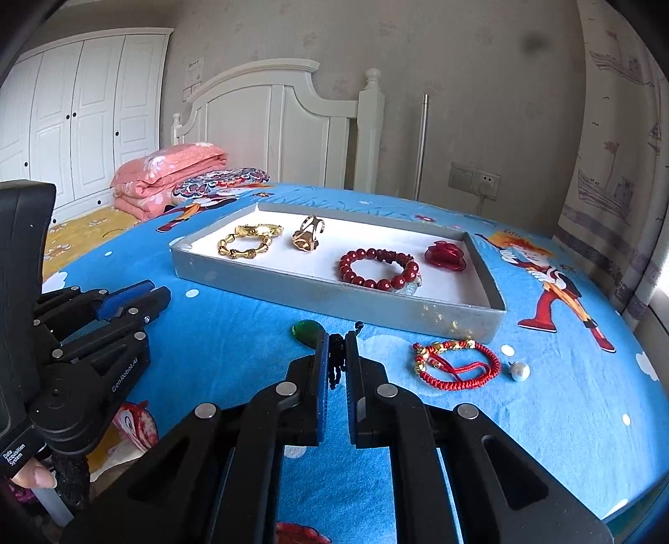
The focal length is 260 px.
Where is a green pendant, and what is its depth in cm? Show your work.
Location: (307, 332)
Edge pixels: (301, 342), (313, 320)
Apparent size = √((313 - 301)² + (342 - 320)²) = 25 px
True size ≈ 1.7 cm
Distance from the camera = focal length · true size / apparent size = 260 · 1.7 / 25 = 17.7 cm
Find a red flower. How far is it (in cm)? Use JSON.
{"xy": [446, 255], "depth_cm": 25.9}
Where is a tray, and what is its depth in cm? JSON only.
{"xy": [335, 306], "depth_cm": 18.7}
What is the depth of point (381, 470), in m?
0.095
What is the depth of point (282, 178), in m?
1.078
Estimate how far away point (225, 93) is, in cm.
102.6
